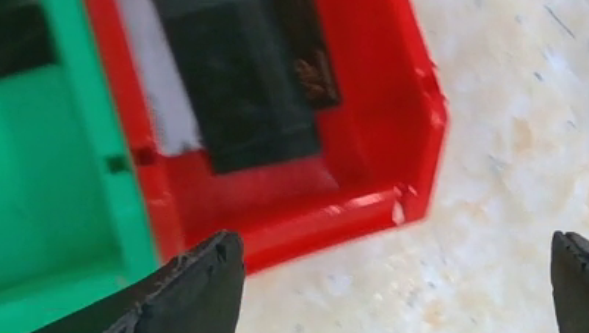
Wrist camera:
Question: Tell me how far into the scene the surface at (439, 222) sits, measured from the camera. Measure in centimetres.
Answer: About 32.9 cm.

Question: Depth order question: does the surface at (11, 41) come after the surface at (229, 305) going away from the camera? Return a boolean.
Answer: True

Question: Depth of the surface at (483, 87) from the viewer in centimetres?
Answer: About 34.4 cm.

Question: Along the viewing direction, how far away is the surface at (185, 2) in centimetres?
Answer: About 30.5 cm.

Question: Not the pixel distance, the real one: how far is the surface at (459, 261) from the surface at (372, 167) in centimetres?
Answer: About 7.1 cm.

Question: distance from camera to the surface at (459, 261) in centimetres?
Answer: About 32.8 cm.

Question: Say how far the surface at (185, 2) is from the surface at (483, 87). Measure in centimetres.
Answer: About 16.3 cm.

